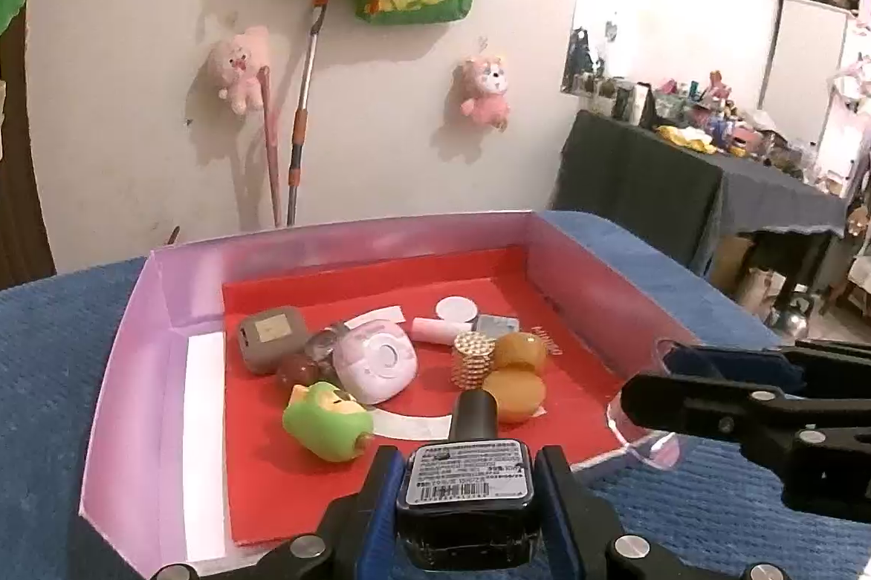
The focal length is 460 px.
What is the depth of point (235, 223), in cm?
125.3
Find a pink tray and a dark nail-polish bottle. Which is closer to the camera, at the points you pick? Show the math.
Pink tray: at (122, 388), depth ≈ 18.0 cm
Dark nail-polish bottle: at (467, 510), depth ≈ 10.0 cm
Comparison: 10.0 < 18.0
Closer: dark nail-polish bottle
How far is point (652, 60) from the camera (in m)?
1.487
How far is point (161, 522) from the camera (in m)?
0.180
